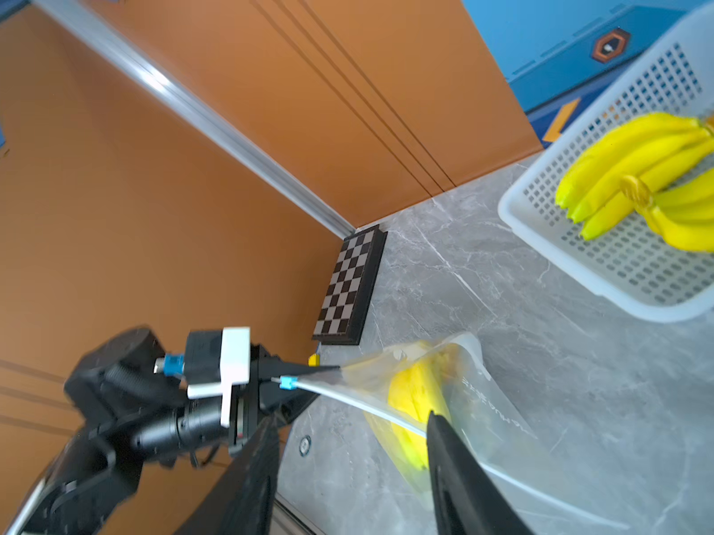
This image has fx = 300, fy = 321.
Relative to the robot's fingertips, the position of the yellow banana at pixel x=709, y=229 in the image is higher.
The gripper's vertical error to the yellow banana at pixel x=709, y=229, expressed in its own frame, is 0.024 metres down.
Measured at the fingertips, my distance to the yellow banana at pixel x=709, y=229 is 0.438 metres.
